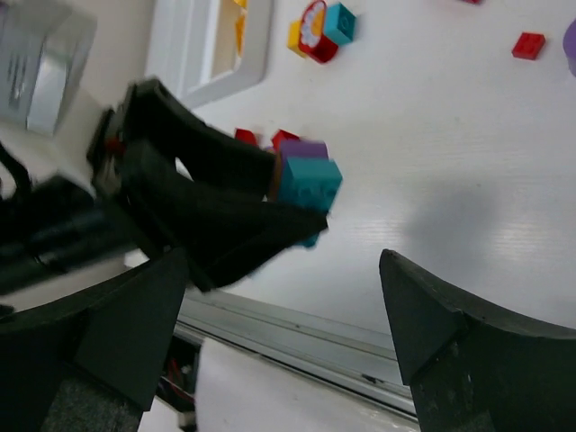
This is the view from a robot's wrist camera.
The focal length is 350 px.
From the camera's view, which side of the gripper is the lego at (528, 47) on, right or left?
Right.
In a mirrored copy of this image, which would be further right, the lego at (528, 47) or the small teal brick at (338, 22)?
The small teal brick.
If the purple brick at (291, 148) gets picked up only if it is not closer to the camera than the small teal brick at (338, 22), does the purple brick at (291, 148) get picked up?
No.
